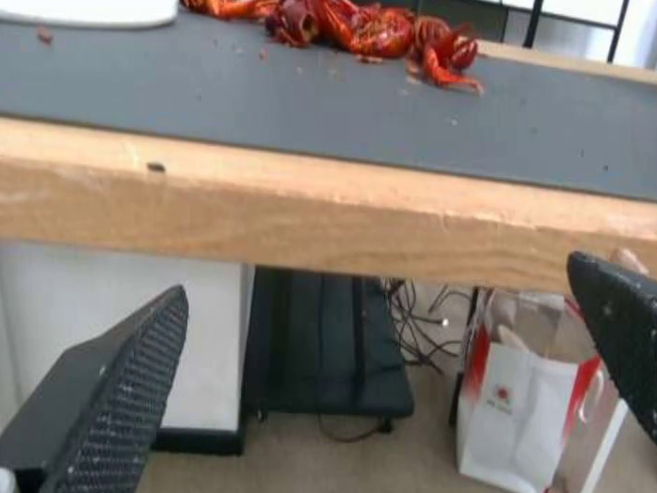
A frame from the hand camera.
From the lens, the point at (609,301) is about 0.103 meters away.
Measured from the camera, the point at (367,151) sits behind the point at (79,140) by 0.030 meters.
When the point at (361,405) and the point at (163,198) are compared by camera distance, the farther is the point at (361,405).
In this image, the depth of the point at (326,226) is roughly 0.151 meters.
